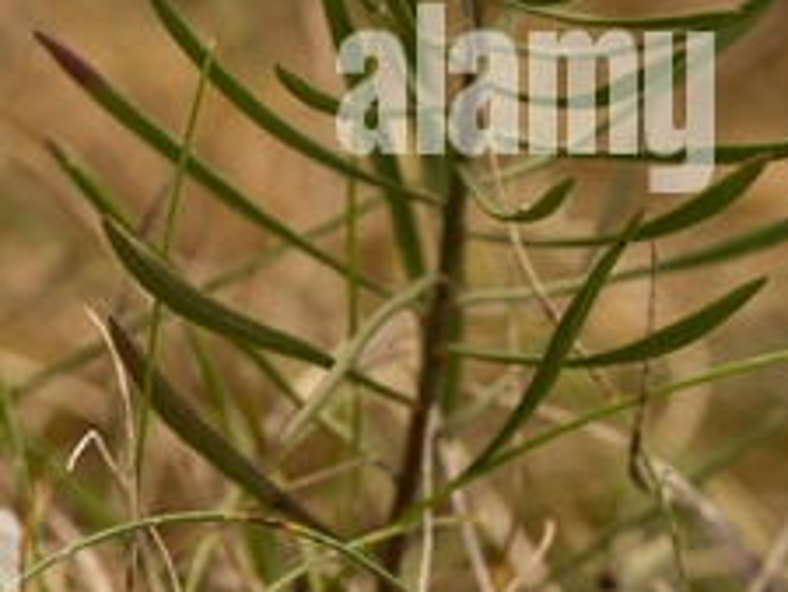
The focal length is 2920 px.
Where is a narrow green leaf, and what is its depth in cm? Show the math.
Location: (176, 148)
Opposite edges: (36, 36), (341, 271)
Apparent size = √((341 − 36)² + (271 − 36)²) = 385 px
Physical size ≈ 3.6 cm
Distance from the camera = focal length × physical size / apparent size = 2920 × 3.6 / 385 = 27.3 cm
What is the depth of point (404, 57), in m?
0.278
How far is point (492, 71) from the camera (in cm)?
27.9
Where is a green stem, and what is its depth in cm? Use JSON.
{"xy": [446, 211], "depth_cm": 27.9}
